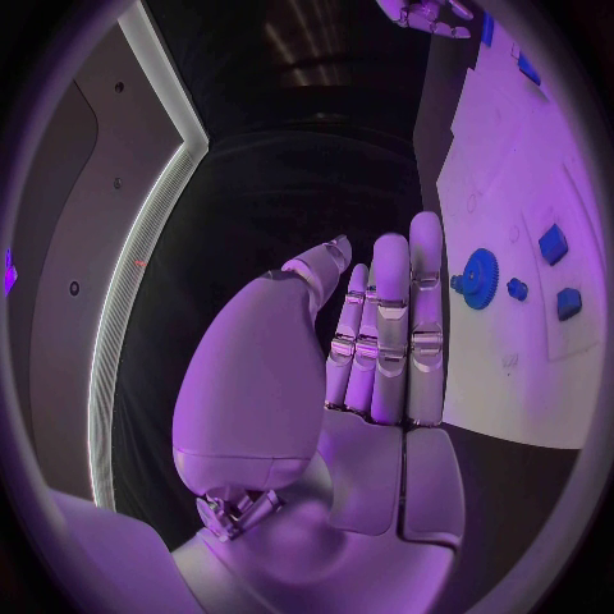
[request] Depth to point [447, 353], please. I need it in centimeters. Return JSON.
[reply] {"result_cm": 24.1}
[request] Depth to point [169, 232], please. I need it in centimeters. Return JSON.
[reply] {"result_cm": 94.5}
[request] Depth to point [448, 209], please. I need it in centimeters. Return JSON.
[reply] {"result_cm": 26.7}
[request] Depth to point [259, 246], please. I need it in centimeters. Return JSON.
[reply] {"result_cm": 81.1}
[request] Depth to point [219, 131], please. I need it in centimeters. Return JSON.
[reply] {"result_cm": 110.2}
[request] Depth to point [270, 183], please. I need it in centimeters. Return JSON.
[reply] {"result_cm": 88.6}
